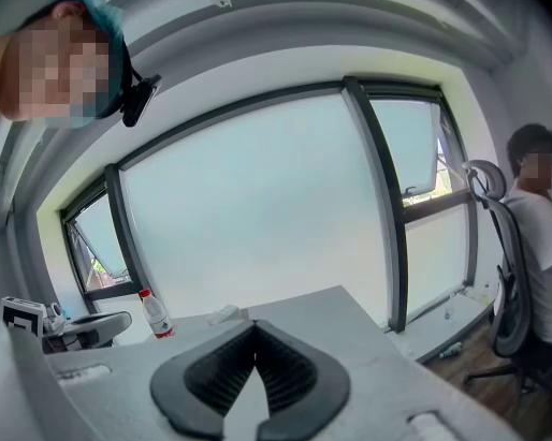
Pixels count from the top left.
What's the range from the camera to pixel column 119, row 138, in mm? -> Its depth is about 633mm.
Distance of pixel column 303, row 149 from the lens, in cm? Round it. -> I'd say 91cm.
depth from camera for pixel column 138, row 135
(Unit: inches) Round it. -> 28in from the camera.
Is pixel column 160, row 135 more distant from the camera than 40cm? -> yes
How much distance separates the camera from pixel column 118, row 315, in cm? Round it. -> I'd estimate 14cm.
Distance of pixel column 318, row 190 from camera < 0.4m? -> no
